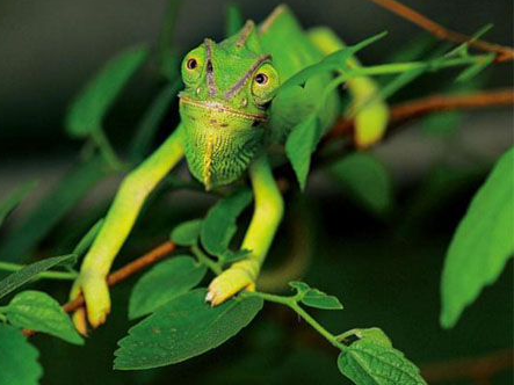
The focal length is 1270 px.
Jaw opening for the green chameleon at (233, 140)?
[A] 4 centimetres
[B] 8 centimetres
A
In this picture, how far from the camera is the green chameleon at (233, 140)?
[A] 21 centimetres
[B] 35 centimetres
[C] 57 centimetres
[D] 92 centimetres
B
